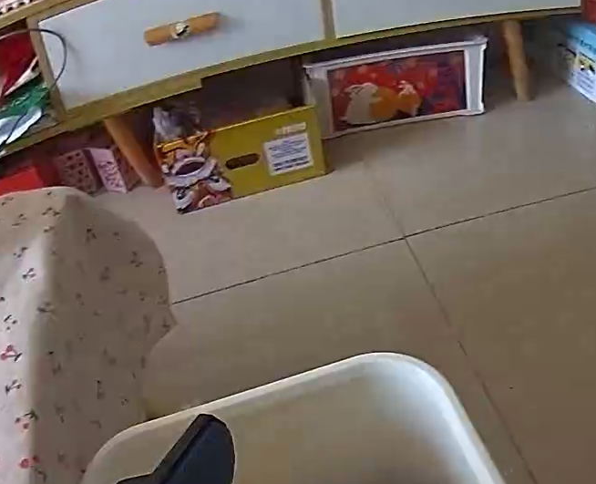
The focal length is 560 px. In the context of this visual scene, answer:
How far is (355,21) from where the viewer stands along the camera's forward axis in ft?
2.959

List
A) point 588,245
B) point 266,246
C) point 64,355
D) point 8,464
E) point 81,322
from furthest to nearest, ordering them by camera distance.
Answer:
point 266,246
point 588,245
point 81,322
point 64,355
point 8,464

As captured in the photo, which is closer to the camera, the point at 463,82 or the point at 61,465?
the point at 61,465

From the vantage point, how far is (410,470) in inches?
14.00

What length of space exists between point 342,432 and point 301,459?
1.36 inches

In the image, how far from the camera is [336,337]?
691mm

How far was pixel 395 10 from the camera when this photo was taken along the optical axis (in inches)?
35.30

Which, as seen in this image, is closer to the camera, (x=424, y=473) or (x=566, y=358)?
(x=424, y=473)

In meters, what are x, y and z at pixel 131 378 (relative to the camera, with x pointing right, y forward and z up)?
(-0.151, 0.472, -0.115)

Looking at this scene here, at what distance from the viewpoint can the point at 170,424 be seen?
0.310 meters

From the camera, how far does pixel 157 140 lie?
92.9 cm

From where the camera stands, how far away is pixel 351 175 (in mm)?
962

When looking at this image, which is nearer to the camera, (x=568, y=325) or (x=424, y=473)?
(x=424, y=473)

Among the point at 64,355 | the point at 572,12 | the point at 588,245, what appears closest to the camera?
the point at 64,355

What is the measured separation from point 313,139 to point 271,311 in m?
0.324

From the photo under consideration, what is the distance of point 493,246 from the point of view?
752 mm

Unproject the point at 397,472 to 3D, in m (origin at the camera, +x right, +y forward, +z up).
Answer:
(0.063, 0.362, -0.159)

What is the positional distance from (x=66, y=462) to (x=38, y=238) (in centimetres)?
18.9

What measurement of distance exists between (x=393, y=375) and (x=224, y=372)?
41.2 centimetres

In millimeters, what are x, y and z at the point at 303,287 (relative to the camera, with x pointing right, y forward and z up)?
(8, 772, -62)

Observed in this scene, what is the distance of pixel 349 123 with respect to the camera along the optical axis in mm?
1060

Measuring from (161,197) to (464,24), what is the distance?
63.4 centimetres

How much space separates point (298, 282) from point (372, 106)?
1.410ft
